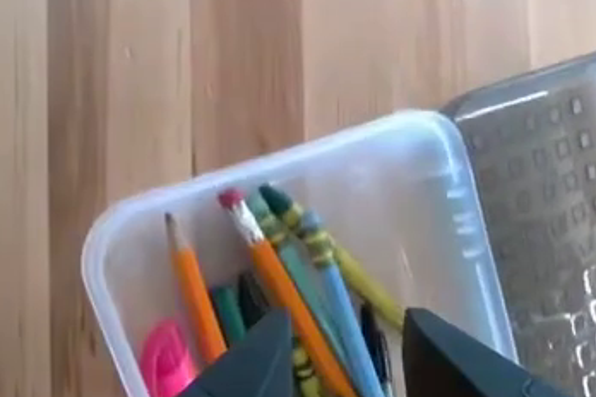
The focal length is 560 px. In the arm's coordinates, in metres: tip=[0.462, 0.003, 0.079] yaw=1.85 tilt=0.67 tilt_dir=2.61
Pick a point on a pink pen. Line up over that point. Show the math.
Pink pen: at (168, 368)
Going straight down, the gripper lands at: (209, 311)
Gap right in the picture ≈ -0.013 m
Gap up in the picture ≈ -0.016 m
Picture right, in the arm's axes = (cos(yaw), sin(yaw)) = (cos(1.85), sin(1.85)) = (-0.276, 0.961)
Picture up, in the arm's axes = (-sin(yaw), cos(yaw)) = (-0.961, -0.276)
Move = gap right × picture right + gap up × picture up = -0.013 × (-0.276, 0.961) + (-0.016) × (-0.961, -0.276) = (0.019, -0.008) m
Target = tip + move = (0.462, 0.003) + (0.019, -0.008) = (0.481, -0.005) m
Distance to move = √(0.019² + (-0.008)²) = 0.021 m
Already lined up (within 0.02 m)? 0.021 ≥ 0.02, so no
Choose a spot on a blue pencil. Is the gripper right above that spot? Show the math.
Blue pencil: at (315, 240)
Going straight down, the gripper lands at: (209, 311)
Gap right in the picture ≈ 0.036 m
Gap up in the picture ≈ 0.024 m
Picture right, in the arm's axes = (cos(yaw), sin(yaw)) = (cos(1.85), sin(1.85)) = (-0.276, 0.961)
Picture up, in the arm's axes = (-sin(yaw), cos(yaw)) = (-0.961, -0.276)
Move = gap right × picture right + gap up × picture up = 0.036 × (-0.276, 0.961) + 0.024 × (-0.961, -0.276) = (-0.033, 0.028) m
Target = tip + move = (0.462, 0.003) + (-0.033, 0.028) = (0.429, 0.031) m
Distance to move = √((-0.033)² + 0.028²) = 0.043 m
Lined up (within 0.02 m)? 0.043 ≥ 0.02, so no
